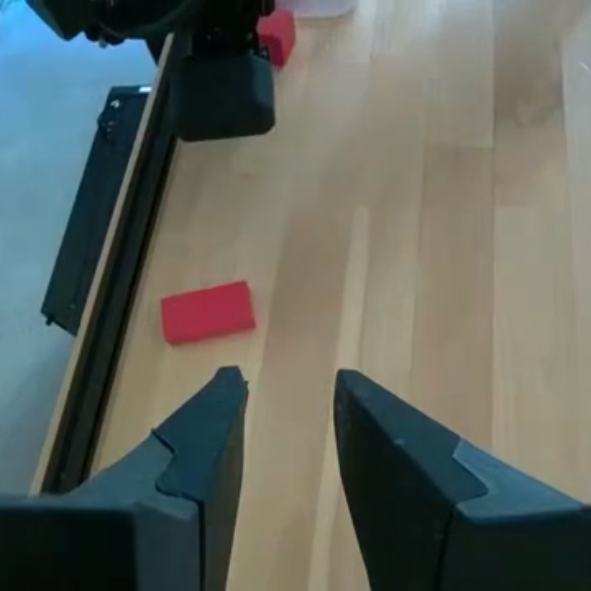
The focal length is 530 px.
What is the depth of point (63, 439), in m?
0.342
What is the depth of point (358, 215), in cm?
37.9
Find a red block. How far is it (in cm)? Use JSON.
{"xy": [207, 312], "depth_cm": 35.7}
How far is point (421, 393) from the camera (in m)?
0.324
